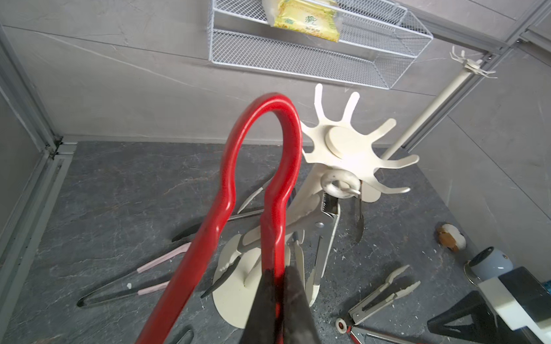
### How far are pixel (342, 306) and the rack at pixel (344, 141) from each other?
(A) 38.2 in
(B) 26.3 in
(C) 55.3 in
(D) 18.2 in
(D) 18.2 in

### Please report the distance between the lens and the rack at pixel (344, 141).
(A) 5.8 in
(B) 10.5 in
(A) 5.8 in

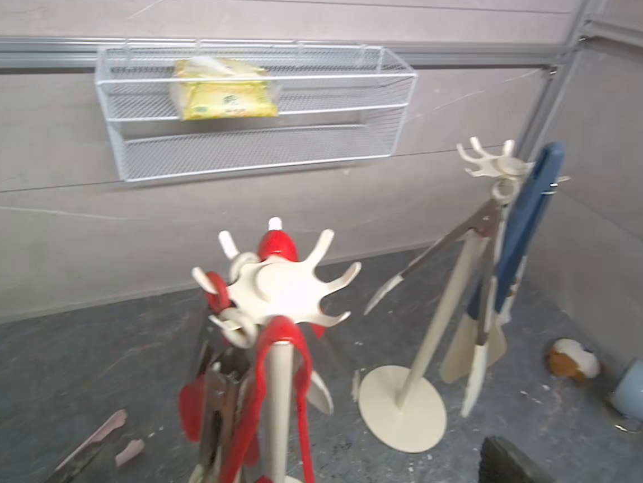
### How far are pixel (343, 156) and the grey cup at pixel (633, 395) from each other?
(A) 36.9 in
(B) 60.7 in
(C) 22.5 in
(C) 22.5 in

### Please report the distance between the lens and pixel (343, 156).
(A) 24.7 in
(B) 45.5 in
(A) 24.7 in

